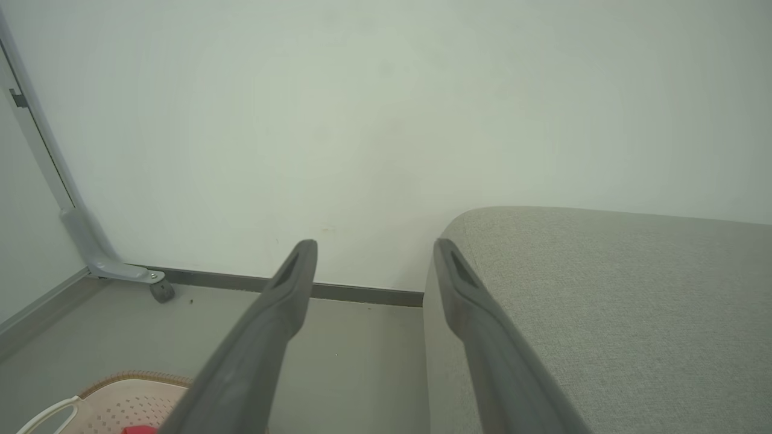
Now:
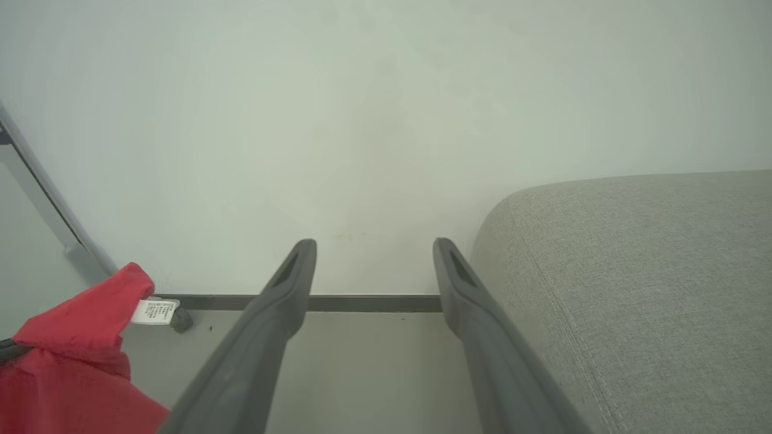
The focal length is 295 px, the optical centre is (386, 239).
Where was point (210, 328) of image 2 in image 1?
[190, 301]
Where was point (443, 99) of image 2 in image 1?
[423, 129]
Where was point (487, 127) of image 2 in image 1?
[455, 156]
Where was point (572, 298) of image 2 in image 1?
[492, 284]
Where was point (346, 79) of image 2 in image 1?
[348, 101]
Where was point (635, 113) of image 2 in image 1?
[567, 160]
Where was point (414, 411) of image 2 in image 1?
[371, 383]
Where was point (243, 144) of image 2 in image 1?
[251, 140]
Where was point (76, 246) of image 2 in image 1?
[71, 210]
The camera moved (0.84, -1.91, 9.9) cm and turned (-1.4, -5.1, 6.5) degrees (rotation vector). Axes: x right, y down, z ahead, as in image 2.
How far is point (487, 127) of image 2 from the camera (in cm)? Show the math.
In image 1: (455, 156)
Lens distortion: small
Without the rotation = (455, 156) rotated by (1.4, 5.1, -6.5) degrees = (473, 137)
Disparity in x = 473 - 487 = -14 px
Pixels from centre = 473 - 386 = 87 px
Depth = (focal length * move right - pixels from centre * move ahead) / disparity = (295 * 0.84 - 87 * 9.9) / (-14) = (247.8 - 861.3) / (-14) = -613.5 / (-14) = 43.8 cm
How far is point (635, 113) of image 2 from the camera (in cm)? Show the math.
In image 1: (567, 160)
Lens distortion: too large to triangulate
Depth ~ 39.5 cm
